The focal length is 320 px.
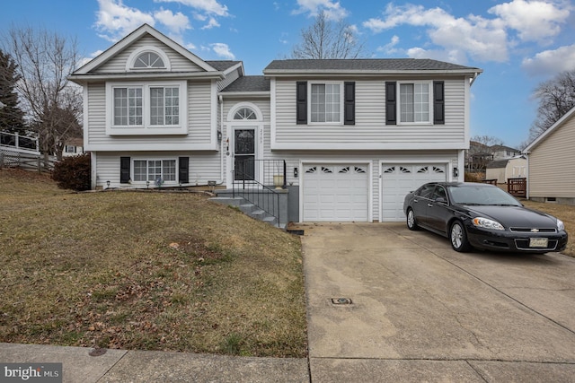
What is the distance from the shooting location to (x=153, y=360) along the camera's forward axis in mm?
2600

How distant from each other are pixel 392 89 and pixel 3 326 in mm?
11219

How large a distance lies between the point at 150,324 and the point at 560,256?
749cm

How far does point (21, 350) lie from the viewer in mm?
2705

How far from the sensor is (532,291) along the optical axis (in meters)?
4.39

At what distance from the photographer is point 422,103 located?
36.0ft

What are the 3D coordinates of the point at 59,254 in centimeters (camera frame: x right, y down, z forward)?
(-328, 90, 457)

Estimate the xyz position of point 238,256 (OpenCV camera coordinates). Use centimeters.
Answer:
(-79, 106, 514)

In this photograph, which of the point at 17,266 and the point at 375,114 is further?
the point at 375,114

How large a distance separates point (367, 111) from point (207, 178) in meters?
6.19

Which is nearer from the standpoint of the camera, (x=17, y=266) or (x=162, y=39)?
(x=17, y=266)

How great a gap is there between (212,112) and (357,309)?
921 cm

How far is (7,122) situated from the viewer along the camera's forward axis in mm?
23000

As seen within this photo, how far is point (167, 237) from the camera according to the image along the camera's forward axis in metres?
5.46

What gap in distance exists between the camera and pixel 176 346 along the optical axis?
111 inches

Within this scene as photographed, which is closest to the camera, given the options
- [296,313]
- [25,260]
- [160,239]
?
[296,313]

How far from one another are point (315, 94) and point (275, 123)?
1.73 m

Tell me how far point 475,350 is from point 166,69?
11911 millimetres

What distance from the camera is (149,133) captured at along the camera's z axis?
11148 millimetres

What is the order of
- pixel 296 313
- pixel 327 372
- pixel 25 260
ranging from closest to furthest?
pixel 327 372
pixel 296 313
pixel 25 260

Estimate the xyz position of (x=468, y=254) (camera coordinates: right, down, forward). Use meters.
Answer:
(3.59, 1.25, 6.31)

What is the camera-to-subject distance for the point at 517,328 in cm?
329
